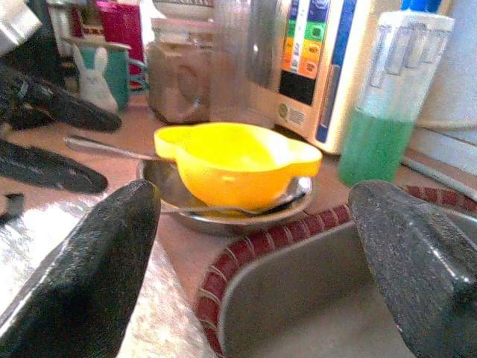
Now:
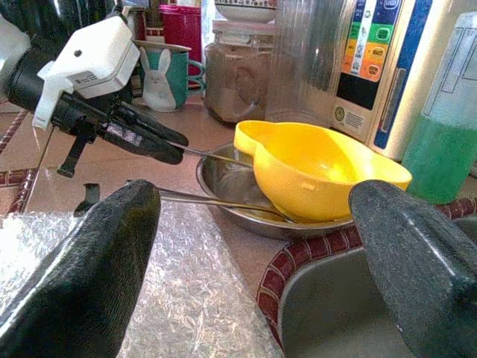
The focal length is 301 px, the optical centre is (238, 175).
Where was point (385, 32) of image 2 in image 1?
[319, 30]
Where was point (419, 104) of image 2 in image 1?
[353, 99]
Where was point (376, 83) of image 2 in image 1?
[314, 80]
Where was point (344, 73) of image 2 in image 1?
[284, 70]
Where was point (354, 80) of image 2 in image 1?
[294, 78]
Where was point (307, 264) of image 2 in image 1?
[250, 262]
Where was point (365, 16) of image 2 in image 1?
[300, 14]
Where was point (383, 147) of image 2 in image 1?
[323, 141]
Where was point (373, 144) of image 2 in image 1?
[315, 138]
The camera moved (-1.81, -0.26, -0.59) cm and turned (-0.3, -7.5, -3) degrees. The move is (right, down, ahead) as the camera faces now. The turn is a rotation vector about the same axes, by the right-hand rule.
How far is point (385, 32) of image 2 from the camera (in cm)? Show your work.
Match in image 1: (319, 30)
Lens distortion: small
Corrected for the turn = (319, 30) rotated by (0.3, 7.5, 3) degrees = (371, 27)
Disparity in x = 371 − 385 = -14 px
Pixels from centre = 371 − 238 = 133 px
Depth = (focal length × move right − pixels from centre × move ahead) ÷ disparity = (301 × (-1.81) − 133 × (-0.59)) ÷ (-14) = (-544.81 − (-78.47)) ÷ (-14) = -466.34 ÷ (-14) = 33.3 cm
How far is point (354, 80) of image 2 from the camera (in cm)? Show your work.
Match in image 1: (294, 78)
Lens distortion: small
Corrected for the turn = (294, 78) rotated by (0.3, 7.5, 3) degrees = (341, 77)
Disparity in x = 341 − 354 = -13 px
Pixels from centre = 341 − 238 = 103 px
Depth = (focal length × move right − pixels from centre × move ahead) ÷ disparity = (301 × (-1.81) − 103 × (-0.59)) ÷ (-13) = (-544.81 − (-60.77)) ÷ (-13) = -484.04 ÷ (-13) = 37.2 cm
